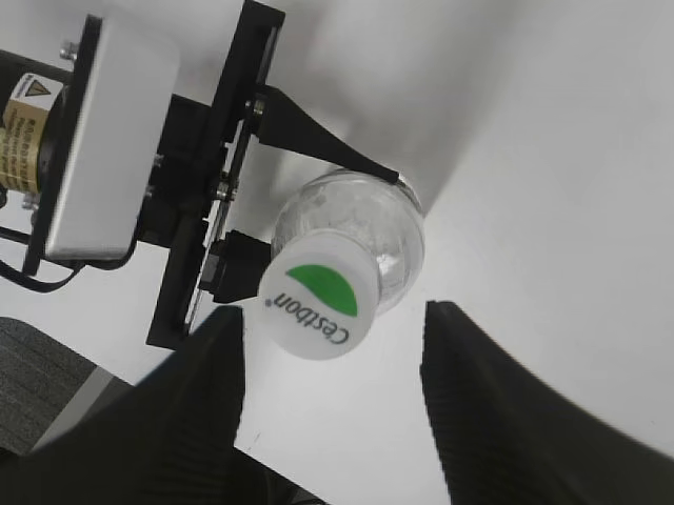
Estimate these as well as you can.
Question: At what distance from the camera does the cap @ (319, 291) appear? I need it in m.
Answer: 0.125 meters

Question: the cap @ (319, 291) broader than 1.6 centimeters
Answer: Yes

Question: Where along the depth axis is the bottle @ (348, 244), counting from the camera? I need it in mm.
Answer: 130 millimeters

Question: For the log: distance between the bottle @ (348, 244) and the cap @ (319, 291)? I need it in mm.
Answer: 14 millimeters

